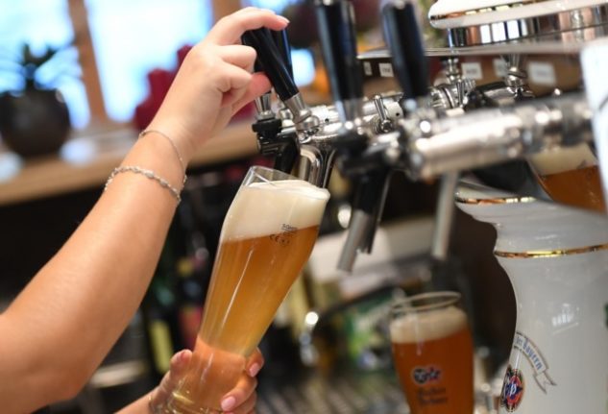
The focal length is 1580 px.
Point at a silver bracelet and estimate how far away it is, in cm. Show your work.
Pixel: (145, 174)
Edge pixels: (112, 170), (179, 191)
Apparent size = sqrt((179 - 112)^2 + (191 - 170)^2) = 70 px
Real size: about 6.0 cm
Depth = focal length * real size / apparent size = 1580 * 6.0 / 70 = 135.4 cm
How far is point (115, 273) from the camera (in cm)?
135.8
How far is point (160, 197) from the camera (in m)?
1.37
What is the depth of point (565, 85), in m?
1.07
